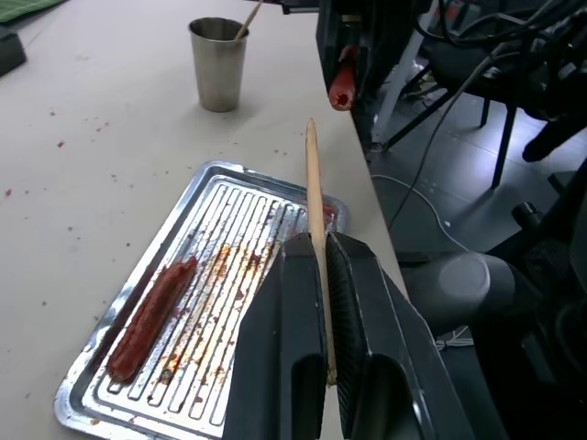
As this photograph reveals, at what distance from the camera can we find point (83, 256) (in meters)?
0.262

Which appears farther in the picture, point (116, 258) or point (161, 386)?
point (116, 258)

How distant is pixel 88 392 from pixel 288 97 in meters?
0.381

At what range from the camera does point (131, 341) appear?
0.723 ft

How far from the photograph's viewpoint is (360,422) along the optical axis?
6.5 centimetres

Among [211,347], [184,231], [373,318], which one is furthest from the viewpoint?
[184,231]

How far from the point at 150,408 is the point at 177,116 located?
301 mm

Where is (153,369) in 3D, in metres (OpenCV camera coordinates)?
(-0.082, 0.089, 0.219)

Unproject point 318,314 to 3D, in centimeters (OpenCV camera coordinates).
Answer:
(0.5, 1.6, 6.4)

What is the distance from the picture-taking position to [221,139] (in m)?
0.386

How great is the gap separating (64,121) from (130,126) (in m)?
0.062

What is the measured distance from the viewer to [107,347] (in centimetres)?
22.0

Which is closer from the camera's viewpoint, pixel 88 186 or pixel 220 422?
pixel 220 422

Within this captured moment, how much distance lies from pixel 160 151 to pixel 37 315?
0.603 feet

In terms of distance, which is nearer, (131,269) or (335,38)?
(335,38)

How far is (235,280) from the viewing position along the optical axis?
0.267 meters

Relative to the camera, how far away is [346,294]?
7.1cm

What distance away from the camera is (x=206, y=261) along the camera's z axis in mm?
275

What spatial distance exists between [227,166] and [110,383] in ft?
0.663

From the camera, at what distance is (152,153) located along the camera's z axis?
35.0 cm

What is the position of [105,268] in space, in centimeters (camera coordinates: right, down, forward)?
(-13.0, 3.2, 25.7)

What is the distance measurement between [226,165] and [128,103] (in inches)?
6.03

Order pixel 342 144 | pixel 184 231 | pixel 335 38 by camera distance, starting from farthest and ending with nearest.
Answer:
pixel 342 144
pixel 184 231
pixel 335 38
